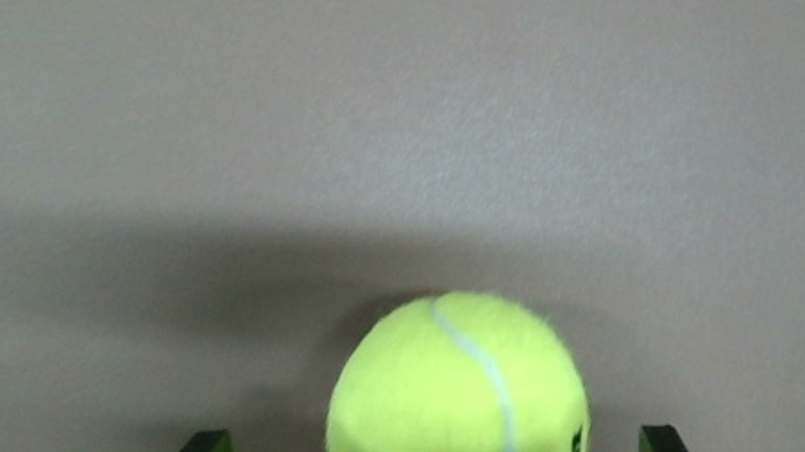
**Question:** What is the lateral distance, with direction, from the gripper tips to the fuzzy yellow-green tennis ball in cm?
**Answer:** The side-to-side move that centers the gripper on the fuzzy yellow-green tennis ball is 0.5cm to the right.

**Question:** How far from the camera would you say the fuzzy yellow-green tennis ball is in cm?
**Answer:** The z-distance from the camera to the fuzzy yellow-green tennis ball is 15.6cm.

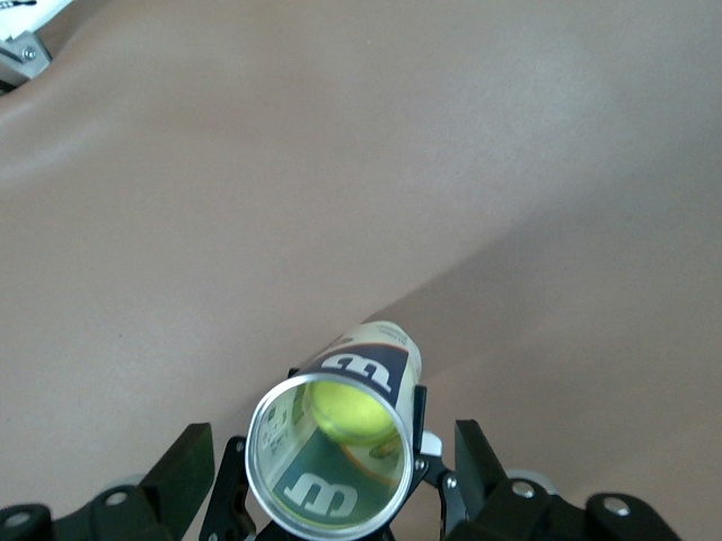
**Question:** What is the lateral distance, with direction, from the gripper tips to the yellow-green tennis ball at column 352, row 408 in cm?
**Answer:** The side-to-side move that centers the gripper on the yellow-green tennis ball at column 352, row 408 is 0.6cm to the right.

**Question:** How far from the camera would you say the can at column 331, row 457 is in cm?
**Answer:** The z-distance from the camera to the can at column 331, row 457 is 19.8cm.

